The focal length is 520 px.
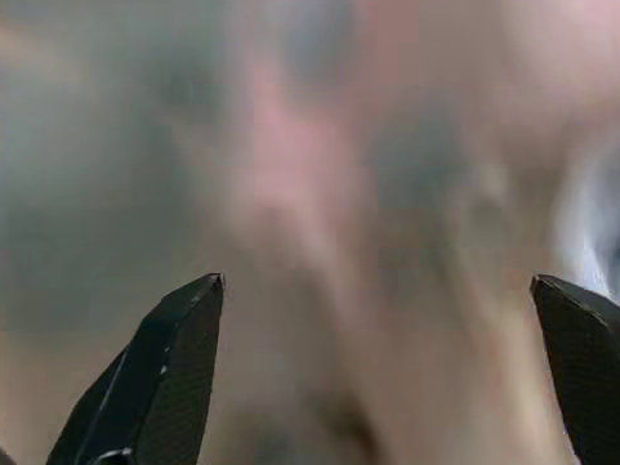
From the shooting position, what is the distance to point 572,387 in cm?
9.1

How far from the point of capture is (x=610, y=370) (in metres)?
0.08

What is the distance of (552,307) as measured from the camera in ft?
0.33

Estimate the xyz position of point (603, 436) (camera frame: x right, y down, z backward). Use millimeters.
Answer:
(47, 32, -80)

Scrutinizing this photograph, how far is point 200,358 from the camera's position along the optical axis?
0.308 ft

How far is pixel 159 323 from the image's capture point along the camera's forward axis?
0.09m

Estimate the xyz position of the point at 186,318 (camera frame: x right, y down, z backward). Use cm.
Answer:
(-2.1, 1.5, -8.9)

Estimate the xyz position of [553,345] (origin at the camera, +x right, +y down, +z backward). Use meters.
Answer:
(0.048, 0.023, -0.101)

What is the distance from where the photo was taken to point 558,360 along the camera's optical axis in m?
0.10

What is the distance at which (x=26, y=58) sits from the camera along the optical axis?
0.80 meters

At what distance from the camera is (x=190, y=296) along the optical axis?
9.8 centimetres

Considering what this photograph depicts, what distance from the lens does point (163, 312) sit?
0.298 ft
